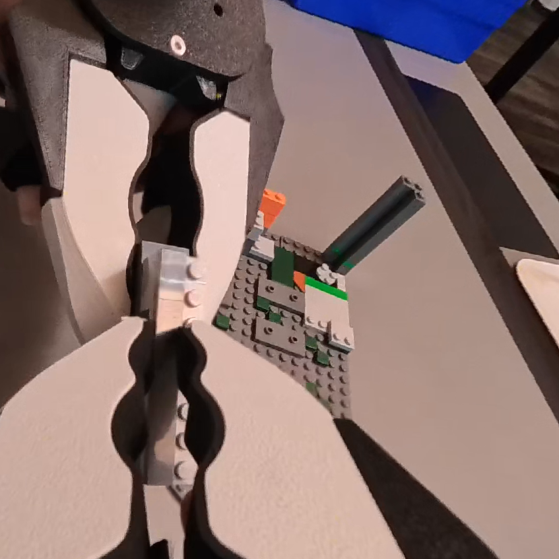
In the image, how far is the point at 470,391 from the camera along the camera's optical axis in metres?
0.380

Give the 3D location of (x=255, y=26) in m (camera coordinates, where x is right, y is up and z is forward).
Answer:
(-0.012, 0.085, 0.202)

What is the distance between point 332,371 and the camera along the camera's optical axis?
0.317 metres

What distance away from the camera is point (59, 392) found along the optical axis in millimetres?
92

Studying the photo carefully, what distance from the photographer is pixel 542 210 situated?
0.637 meters

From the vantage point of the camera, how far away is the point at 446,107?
681 millimetres

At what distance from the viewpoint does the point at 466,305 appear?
44.5cm

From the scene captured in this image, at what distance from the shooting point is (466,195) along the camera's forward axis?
1.862ft

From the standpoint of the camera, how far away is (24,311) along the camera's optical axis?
23.8 cm

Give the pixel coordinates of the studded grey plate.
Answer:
[173, 441]
